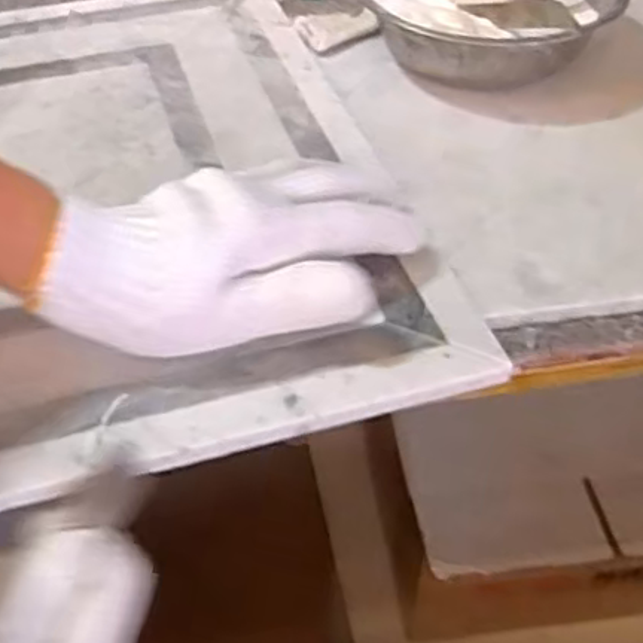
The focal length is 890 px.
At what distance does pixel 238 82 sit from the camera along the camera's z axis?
529 mm

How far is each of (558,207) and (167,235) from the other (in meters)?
0.21

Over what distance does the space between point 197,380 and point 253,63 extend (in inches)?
10.29

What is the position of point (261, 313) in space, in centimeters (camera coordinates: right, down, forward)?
(-2.4, -0.4, 35.3)

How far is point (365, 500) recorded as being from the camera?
0.97 meters

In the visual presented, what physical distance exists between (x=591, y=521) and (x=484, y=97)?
1.371ft

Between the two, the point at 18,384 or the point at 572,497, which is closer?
the point at 18,384

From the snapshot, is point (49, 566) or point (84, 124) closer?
point (49, 566)

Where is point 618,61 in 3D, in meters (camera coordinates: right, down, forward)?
(0.188, -0.165, 0.561)

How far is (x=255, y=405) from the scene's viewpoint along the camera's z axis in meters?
0.35

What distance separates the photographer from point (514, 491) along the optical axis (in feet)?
2.61

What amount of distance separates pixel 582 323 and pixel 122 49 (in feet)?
1.12

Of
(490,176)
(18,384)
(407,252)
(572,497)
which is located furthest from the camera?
(572,497)

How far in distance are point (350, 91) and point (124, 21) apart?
173 millimetres

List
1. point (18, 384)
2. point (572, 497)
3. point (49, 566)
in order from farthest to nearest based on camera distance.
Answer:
point (572, 497) → point (18, 384) → point (49, 566)

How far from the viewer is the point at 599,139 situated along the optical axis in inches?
20.02

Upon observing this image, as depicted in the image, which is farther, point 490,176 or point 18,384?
point 490,176

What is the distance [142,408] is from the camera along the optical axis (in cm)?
35.3

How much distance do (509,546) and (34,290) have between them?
541mm

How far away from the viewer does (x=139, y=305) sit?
0.34 meters

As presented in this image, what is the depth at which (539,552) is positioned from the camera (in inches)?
29.79

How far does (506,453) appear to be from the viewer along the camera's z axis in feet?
2.70

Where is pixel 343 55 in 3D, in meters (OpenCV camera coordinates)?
(0.014, -0.173, 0.568)
